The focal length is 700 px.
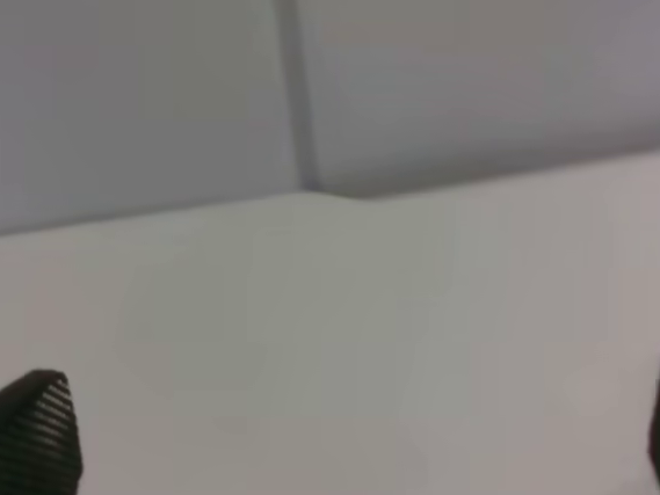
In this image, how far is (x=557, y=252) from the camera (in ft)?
1.437

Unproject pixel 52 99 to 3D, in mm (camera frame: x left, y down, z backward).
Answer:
(196, -105, -501)

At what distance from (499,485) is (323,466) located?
0.076 meters

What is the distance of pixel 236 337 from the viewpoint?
36.7cm

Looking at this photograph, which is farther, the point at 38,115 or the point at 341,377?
the point at 38,115

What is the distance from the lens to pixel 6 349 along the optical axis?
35.3 centimetres

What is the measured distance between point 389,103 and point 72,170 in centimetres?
24.5

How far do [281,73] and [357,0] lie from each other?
2.93 inches

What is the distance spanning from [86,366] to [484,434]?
19.3cm

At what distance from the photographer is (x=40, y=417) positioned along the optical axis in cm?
10.7

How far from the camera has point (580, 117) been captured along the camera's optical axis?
0.569 m

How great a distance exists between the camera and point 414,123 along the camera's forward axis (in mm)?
552

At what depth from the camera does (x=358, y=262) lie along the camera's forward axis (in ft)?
1.389

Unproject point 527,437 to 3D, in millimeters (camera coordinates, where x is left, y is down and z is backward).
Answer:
(-90, 87, -324)

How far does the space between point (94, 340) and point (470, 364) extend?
19.2cm

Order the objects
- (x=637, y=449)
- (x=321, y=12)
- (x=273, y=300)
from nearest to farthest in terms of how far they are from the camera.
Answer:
(x=637, y=449) < (x=273, y=300) < (x=321, y=12)

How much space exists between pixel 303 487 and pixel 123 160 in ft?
1.073

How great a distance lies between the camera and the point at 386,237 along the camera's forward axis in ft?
1.464

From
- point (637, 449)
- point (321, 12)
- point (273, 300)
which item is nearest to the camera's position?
point (637, 449)

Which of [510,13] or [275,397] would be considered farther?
[510,13]

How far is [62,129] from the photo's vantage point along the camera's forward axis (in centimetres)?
51.4

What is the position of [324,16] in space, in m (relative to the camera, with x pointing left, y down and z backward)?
(0.004, -0.161, -0.495)

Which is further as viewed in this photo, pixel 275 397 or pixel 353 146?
pixel 353 146
